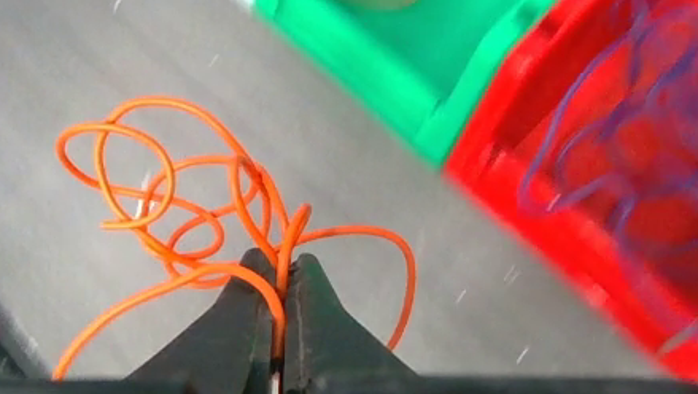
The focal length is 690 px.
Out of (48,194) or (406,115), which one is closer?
(406,115)

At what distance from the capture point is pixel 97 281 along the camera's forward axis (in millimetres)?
351

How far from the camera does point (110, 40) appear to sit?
37.9cm

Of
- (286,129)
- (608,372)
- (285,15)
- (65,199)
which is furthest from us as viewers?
(65,199)

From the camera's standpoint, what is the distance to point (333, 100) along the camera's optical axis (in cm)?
33.8

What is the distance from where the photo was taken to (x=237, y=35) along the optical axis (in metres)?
0.36

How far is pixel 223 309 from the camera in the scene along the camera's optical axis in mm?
106

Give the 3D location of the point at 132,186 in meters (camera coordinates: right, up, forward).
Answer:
(-0.115, 0.005, 0.357)

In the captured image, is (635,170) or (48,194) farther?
(48,194)

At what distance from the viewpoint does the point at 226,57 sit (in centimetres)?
35.8

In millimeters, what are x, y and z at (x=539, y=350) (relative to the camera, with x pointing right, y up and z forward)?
(79, -64, 295)

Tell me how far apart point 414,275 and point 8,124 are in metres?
0.25

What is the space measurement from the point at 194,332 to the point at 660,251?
24.1cm

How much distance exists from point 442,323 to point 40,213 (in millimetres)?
225

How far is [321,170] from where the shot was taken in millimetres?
333

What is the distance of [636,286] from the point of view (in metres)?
0.25

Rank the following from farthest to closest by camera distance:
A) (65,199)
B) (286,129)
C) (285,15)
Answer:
1. (65,199)
2. (286,129)
3. (285,15)

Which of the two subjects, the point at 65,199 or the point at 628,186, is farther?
the point at 65,199

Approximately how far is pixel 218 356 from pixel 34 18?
1.236 ft

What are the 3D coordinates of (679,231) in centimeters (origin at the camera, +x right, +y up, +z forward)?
(13.2, -1.4, 28.7)

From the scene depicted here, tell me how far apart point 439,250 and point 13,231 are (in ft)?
0.77

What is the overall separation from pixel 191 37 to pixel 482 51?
0.18m

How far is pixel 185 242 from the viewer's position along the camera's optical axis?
344 millimetres
